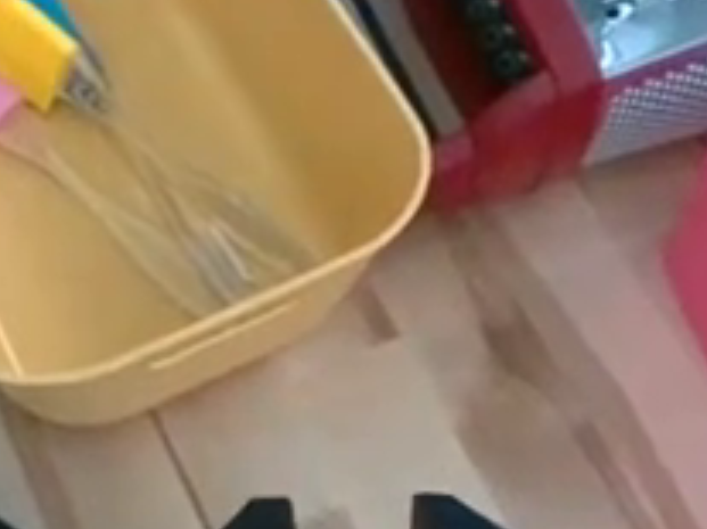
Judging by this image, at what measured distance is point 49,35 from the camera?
14.52 inches

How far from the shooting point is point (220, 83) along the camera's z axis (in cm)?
40.5

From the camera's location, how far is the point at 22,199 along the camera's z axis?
37.6 cm

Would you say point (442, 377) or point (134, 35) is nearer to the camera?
point (442, 377)

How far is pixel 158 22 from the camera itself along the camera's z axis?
0.415 metres

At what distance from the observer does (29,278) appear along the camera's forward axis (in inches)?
14.30

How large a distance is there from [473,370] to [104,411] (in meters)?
0.127

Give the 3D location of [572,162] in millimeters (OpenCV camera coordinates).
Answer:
(70, -33, 373)

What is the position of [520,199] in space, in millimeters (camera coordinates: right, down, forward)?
(59, -22, 408)

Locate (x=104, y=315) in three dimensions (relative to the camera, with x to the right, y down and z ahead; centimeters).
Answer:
(-8.2, 1.7, 36.1)

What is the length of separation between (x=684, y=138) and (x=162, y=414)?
22.1 centimetres

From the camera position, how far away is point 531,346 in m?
0.382

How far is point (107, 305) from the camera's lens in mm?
363

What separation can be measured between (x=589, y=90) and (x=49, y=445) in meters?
0.197

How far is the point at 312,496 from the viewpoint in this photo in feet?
1.138

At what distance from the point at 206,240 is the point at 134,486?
0.286 feet

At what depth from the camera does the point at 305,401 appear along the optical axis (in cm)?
36.1

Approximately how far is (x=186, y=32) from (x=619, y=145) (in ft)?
0.525
